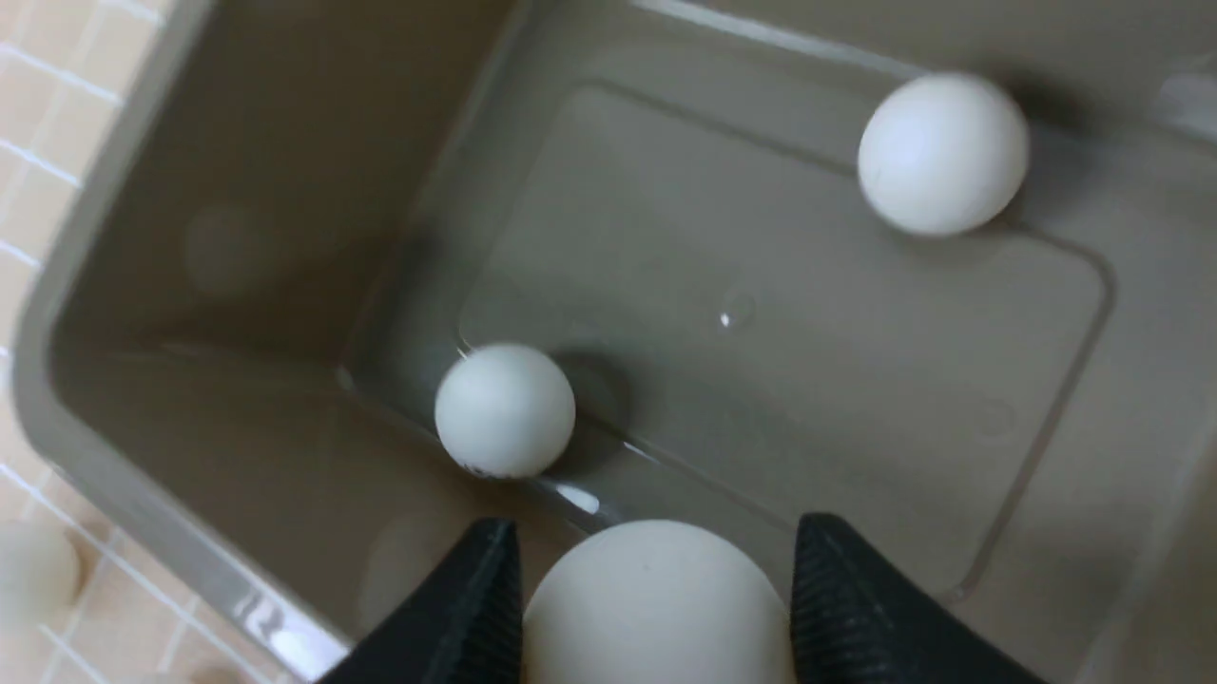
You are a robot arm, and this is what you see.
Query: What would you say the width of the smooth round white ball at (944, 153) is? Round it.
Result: about 0.04 m
